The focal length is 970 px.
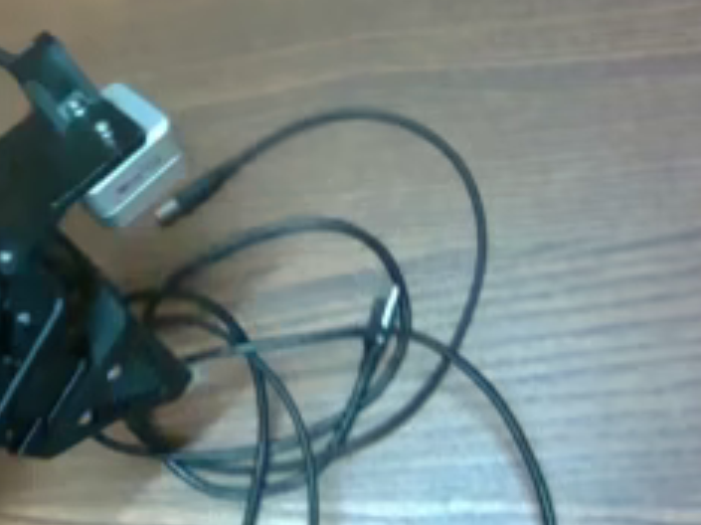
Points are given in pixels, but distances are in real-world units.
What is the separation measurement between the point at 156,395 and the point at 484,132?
0.223m

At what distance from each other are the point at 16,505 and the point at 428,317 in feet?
0.738

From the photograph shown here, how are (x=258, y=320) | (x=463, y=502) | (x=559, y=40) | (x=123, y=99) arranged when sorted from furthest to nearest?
1. (x=559, y=40)
2. (x=258, y=320)
3. (x=463, y=502)
4. (x=123, y=99)

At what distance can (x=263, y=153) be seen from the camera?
0.521 metres

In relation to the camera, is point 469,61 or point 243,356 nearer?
point 243,356

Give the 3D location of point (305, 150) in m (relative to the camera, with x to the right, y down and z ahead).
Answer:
(-0.025, -0.058, 0.519)

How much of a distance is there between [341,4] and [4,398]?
31.4 centimetres

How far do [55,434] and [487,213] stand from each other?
0.815ft

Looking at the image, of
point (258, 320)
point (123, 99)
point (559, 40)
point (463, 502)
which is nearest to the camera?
point (123, 99)

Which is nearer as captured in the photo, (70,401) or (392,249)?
(70,401)

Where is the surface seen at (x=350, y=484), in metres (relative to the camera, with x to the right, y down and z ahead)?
(-0.002, 0.103, 0.462)

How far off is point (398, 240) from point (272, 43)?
0.441 ft

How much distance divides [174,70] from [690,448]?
1.037 ft

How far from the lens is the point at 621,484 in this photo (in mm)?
455

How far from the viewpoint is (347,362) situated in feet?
1.576

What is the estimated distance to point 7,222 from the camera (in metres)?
0.329

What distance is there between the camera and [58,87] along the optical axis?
0.336 m

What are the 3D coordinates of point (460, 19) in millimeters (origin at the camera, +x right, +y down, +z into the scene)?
(54, -127, 537)

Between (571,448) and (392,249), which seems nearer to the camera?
(571,448)

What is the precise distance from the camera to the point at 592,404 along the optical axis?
1.533ft

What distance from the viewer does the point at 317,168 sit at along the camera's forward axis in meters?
0.516

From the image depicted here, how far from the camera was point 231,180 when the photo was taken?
20.38 inches

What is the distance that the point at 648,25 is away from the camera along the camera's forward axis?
1.727 ft
